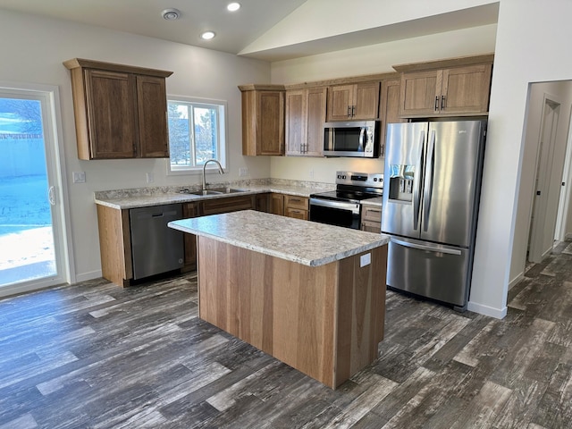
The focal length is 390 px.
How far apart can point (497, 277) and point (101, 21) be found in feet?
15.1

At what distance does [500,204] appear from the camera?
3398 millimetres

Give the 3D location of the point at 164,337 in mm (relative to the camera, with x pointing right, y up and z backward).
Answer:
(-986, -993, -3152)

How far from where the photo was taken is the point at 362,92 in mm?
4609

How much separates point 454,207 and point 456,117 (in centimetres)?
104

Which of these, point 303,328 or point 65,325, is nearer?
point 303,328

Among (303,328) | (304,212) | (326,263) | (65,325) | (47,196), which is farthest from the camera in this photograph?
(304,212)

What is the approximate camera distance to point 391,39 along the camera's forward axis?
4539 millimetres

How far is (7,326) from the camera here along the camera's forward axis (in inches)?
129

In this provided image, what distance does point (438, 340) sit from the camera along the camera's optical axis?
3145 mm

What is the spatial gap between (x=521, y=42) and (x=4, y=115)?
4.64 metres

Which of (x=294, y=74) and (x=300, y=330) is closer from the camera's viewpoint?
(x=300, y=330)

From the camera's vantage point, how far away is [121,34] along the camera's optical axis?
4.30 m

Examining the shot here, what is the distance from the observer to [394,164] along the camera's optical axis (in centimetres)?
385

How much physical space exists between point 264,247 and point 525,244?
356 centimetres

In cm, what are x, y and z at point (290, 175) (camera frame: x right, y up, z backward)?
(7, 59, -594)

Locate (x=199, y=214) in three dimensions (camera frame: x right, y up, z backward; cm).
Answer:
(-103, 1, -466)

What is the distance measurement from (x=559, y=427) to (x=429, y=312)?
1.53 m

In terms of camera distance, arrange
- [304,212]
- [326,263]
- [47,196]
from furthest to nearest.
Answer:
[304,212], [47,196], [326,263]

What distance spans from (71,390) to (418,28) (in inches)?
172

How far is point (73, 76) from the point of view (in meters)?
3.96

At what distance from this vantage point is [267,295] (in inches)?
109
